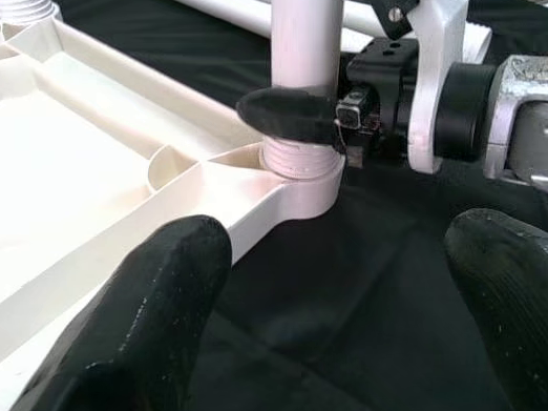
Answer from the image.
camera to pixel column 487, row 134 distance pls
7.1 in

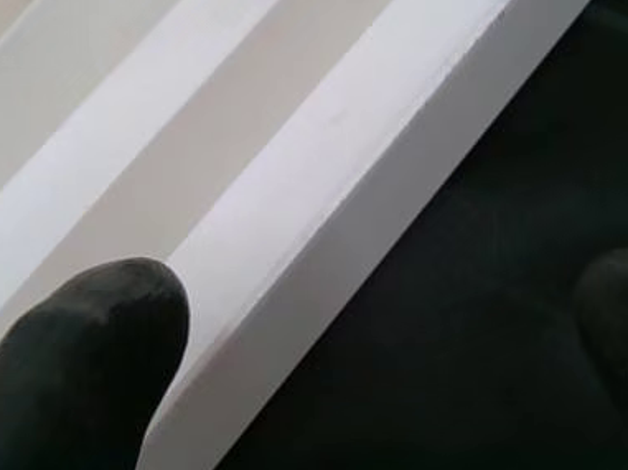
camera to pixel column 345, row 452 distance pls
5.5 in

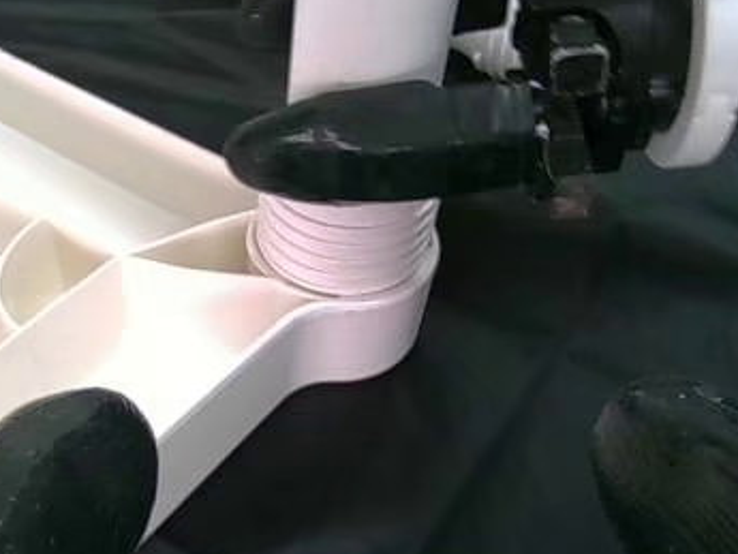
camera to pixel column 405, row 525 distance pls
9.1 in

